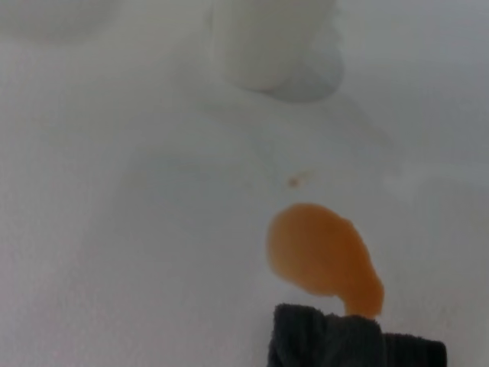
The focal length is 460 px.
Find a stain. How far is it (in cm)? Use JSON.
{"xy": [316, 250], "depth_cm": 23.6}
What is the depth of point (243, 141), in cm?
25.8
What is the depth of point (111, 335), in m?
0.196
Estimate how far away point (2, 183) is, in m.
0.217
